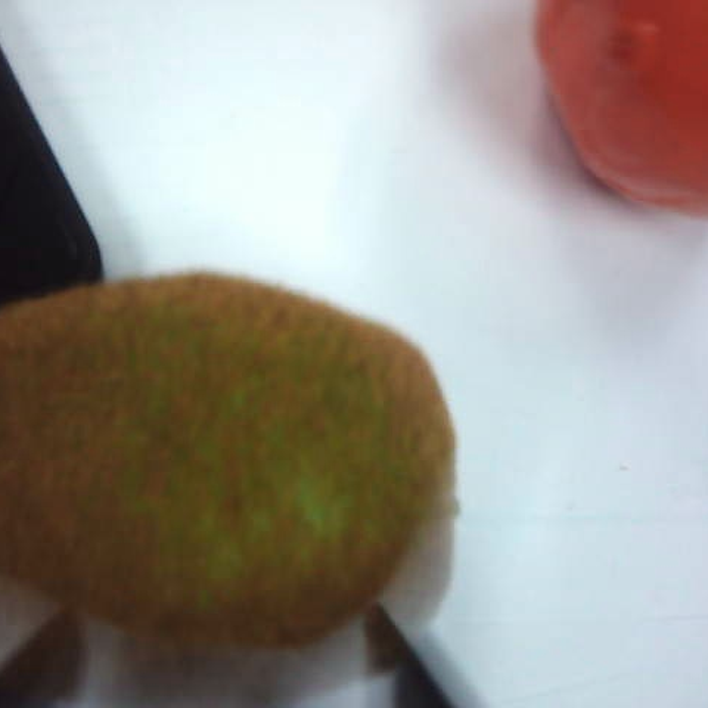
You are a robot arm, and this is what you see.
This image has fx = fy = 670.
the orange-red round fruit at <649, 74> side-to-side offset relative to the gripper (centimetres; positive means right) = 6.3
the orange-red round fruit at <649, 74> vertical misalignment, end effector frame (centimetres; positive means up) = 6.4
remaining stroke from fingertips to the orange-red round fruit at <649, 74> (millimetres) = 47
